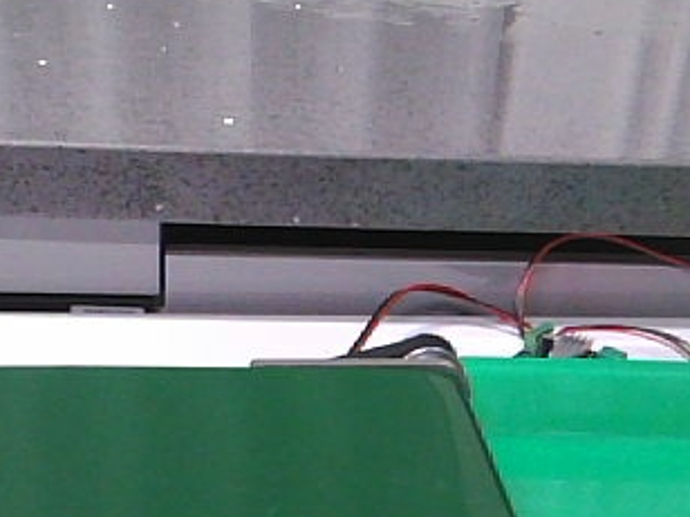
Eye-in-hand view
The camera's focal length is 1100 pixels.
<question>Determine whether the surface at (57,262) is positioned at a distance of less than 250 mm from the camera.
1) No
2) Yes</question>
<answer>1) No</answer>
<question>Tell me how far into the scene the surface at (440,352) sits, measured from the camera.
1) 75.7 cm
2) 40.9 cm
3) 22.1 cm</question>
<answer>2) 40.9 cm</answer>
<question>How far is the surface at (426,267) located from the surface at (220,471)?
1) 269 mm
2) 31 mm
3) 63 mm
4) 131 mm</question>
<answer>1) 269 mm</answer>
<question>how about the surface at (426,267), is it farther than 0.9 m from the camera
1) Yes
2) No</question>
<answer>2) No</answer>
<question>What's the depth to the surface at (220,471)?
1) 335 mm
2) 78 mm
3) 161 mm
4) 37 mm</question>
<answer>1) 335 mm</answer>
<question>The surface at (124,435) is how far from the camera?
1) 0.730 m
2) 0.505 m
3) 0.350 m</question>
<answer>3) 0.350 m</answer>
